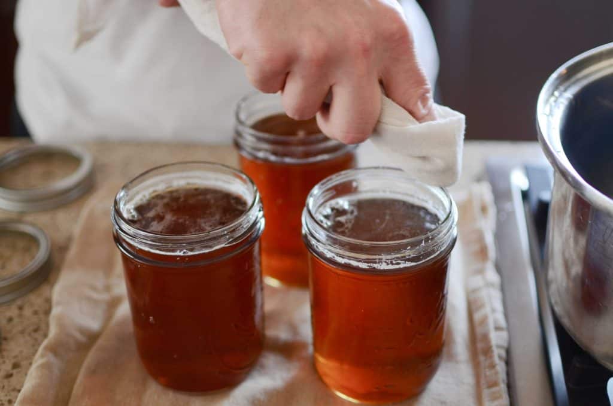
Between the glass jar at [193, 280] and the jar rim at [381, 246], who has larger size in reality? The glass jar wins.
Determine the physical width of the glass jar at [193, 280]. It's about 3.0 in across.
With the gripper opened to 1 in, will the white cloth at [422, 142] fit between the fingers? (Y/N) N
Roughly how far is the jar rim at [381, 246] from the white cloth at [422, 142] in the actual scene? About 2.3 in.
